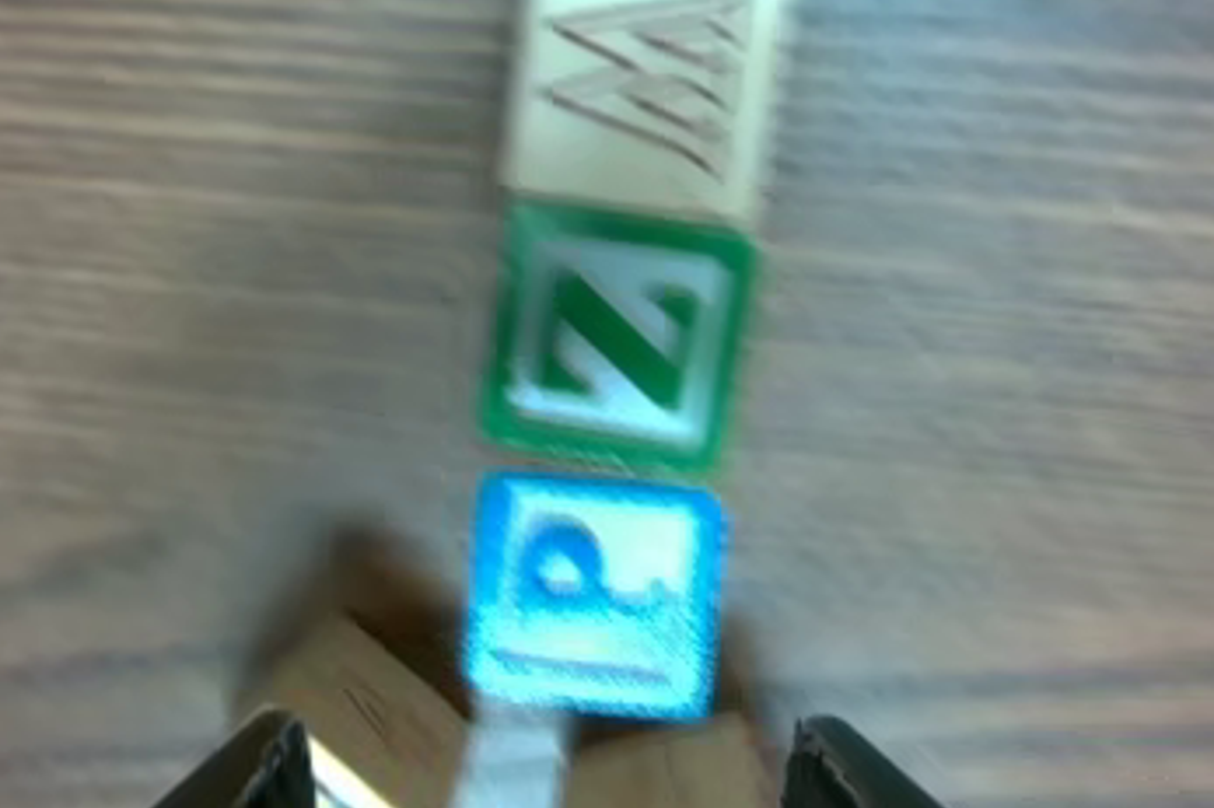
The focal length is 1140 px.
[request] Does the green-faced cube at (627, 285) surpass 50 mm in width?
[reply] no
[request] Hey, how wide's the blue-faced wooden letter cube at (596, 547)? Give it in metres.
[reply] 0.030 m
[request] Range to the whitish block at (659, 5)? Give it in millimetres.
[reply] 125 mm
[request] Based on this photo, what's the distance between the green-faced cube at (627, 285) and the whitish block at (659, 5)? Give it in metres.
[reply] 0.031 m
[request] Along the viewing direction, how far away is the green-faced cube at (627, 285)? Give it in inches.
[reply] 5.2 in
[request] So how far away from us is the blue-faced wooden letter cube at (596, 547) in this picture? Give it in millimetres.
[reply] 139 mm
